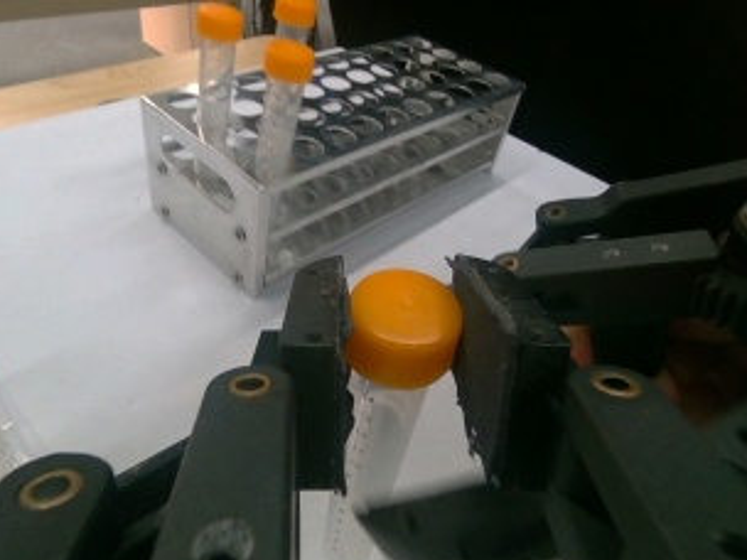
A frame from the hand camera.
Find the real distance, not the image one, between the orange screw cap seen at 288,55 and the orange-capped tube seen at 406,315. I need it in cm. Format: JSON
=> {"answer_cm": 16.3}
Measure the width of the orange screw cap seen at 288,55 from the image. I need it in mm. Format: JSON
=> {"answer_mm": 19}
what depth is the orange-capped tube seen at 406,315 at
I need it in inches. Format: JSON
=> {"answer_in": 3.7}
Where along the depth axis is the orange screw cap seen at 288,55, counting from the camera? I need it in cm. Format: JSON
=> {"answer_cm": 21.8}
